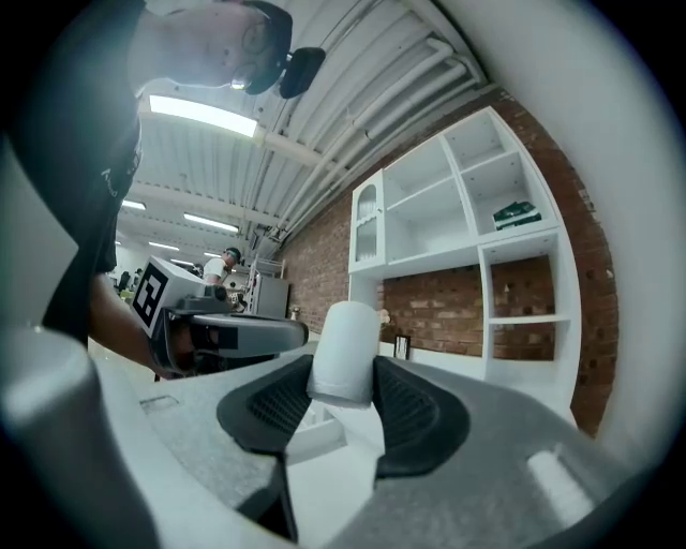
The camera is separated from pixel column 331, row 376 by 8.2 cm.
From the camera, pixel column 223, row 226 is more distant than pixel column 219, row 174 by 85.6 cm.
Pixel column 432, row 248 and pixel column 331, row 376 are 95.9 cm apart.
